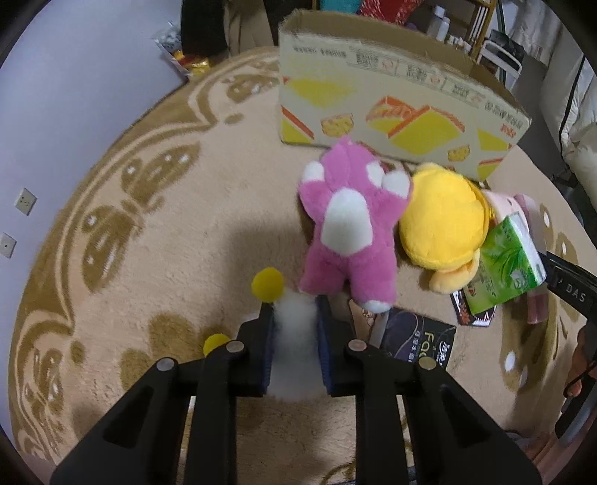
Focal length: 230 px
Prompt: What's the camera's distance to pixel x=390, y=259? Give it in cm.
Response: 14 cm

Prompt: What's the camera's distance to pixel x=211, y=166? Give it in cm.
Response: 20 cm

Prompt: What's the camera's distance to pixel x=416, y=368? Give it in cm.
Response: 6 cm

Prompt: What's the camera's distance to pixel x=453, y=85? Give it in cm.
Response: 11 cm

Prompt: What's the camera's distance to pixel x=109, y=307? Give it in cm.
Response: 15 cm

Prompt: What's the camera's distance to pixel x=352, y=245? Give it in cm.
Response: 14 cm

